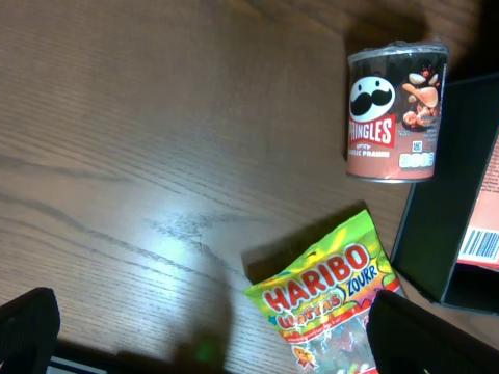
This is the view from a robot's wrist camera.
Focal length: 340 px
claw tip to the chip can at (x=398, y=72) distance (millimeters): 237
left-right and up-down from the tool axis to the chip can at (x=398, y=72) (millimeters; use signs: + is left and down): [-139, -40]
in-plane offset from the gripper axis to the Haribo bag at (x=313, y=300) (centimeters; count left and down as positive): [-10.0, 16.8]
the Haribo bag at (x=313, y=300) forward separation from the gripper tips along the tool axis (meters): 0.173
